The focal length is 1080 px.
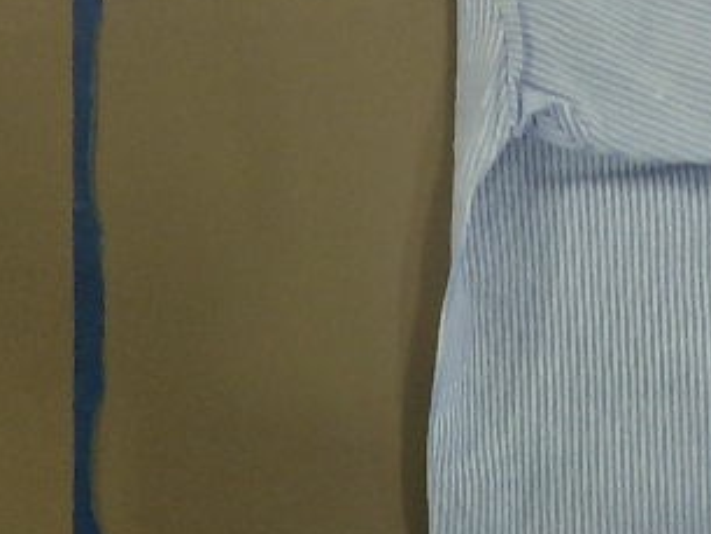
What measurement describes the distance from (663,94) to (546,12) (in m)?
0.043

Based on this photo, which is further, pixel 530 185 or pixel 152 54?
pixel 152 54

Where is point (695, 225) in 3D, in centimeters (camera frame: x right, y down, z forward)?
(10.2, -1.3, 31.8)

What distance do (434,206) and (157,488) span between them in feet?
0.398

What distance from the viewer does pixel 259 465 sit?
0.334 metres

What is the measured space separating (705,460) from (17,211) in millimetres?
223

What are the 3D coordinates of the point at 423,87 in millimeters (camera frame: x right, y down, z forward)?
(21, -56, 337)

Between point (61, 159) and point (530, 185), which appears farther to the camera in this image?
point (61, 159)

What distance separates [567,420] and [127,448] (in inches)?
5.30

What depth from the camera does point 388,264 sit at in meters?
0.332

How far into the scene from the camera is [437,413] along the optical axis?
0.323 metres

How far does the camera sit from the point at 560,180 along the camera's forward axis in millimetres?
324

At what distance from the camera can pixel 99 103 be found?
34.9cm

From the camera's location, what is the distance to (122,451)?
339 millimetres

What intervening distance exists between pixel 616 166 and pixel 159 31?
149mm

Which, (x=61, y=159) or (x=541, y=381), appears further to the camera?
(x=61, y=159)

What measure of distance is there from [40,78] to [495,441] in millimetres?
182

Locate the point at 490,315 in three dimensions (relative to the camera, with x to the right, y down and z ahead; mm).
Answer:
(41, 15, 324)

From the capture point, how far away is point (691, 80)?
322mm

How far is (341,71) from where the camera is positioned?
1.119 ft

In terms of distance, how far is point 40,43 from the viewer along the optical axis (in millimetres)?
353
